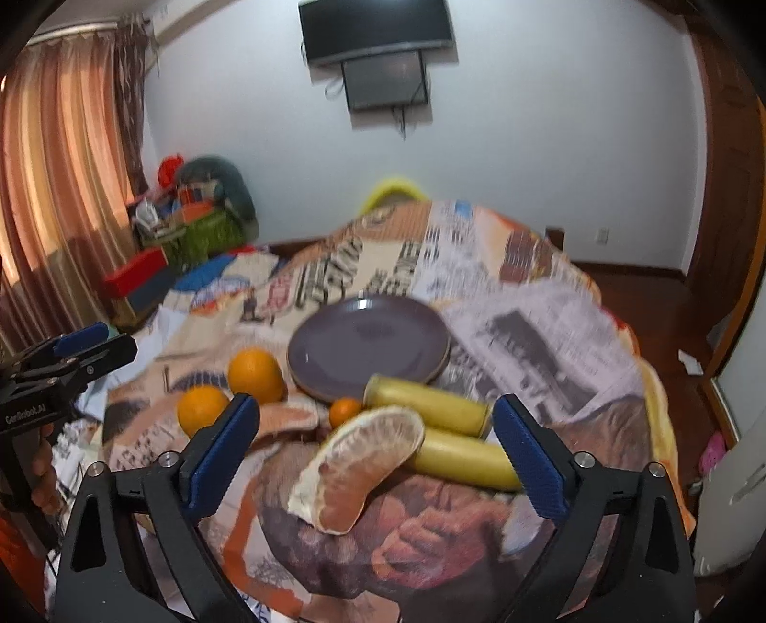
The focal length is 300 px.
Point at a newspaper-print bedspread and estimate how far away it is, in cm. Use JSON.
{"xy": [434, 550], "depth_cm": 15.1}
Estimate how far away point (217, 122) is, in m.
1.345
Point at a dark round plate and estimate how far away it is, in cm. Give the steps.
Position in the image: (352, 340)
Endpoints: (289, 366), (445, 325)
Apparent size = √((445 - 289)² + (366 - 325)²) = 161 px
Real size ≈ 19.1 cm
Distance = focal length × real size / apparent size = 300 × 19.1 / 161 = 35.6 cm
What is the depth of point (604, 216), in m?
1.273
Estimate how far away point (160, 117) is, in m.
1.320
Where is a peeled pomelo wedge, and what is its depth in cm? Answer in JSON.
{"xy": [328, 496], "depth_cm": 17.9}
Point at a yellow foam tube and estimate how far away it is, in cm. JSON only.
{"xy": [453, 457], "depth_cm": 19.9}
